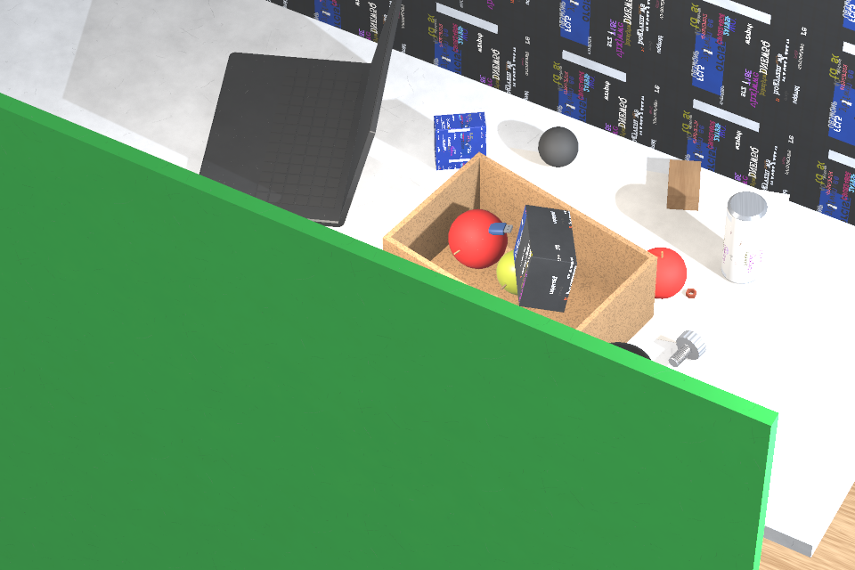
Could you estimate how far the bolt at [688, 347] is from the camera? Report lengths in centimetres. Round it. Return JSON.

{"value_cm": 365}

How far does the camera sit from the ball at [557, 146]? Report lengths in centimetres. Round it. Return JSON.

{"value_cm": 386}

From the camera's point of view, which is nearer: the spot at [634, 426] or the box at [459, 139]? Return JSON.

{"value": "spot at [634, 426]"}

500 cm — is the plug at [500, 228] closer than that to the camera? Return JSON.

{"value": true}

Looking at this photo, what's the depth of the spot at [647, 216]? Report lengths in centimetres. Round it. Return JSON.

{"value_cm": 384}

Which of the two, the spot at [736, 414] or the spot at [82, 272], is further from the camera? Return JSON.

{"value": "spot at [82, 272]"}

Quick one: depth of the spot at [48, 559]? Report lengths in centimetres. Round it. Return JSON.

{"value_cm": 402}

